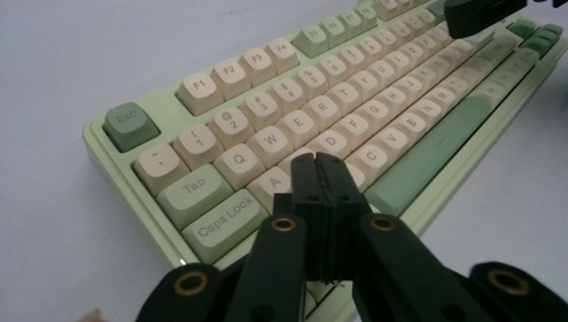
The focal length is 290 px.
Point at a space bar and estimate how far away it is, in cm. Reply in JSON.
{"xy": [391, 193], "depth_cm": 13.4}
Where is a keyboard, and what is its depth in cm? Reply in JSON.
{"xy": [366, 90], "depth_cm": 17.2}
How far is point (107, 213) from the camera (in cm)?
14.3
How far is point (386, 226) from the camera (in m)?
0.067
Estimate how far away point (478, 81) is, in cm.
19.8
